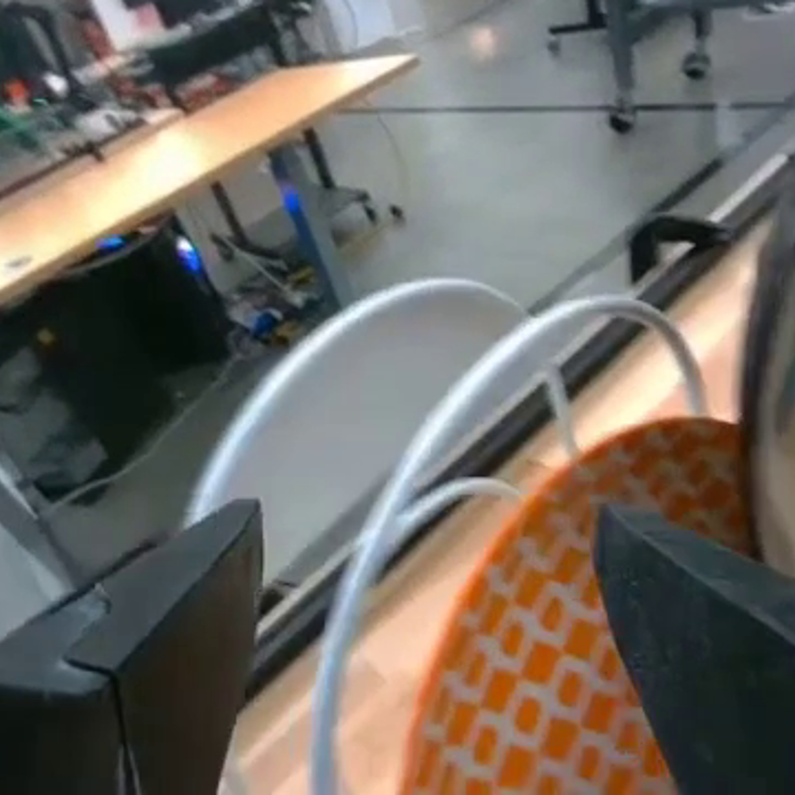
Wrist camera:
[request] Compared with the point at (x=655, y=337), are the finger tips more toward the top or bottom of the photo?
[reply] bottom
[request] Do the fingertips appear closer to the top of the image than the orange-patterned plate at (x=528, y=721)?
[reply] yes
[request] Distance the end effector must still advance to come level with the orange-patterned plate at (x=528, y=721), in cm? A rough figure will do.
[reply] 5
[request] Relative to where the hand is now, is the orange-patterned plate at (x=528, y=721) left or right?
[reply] right
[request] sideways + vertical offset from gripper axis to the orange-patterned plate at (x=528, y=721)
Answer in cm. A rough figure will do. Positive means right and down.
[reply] (3, 9)
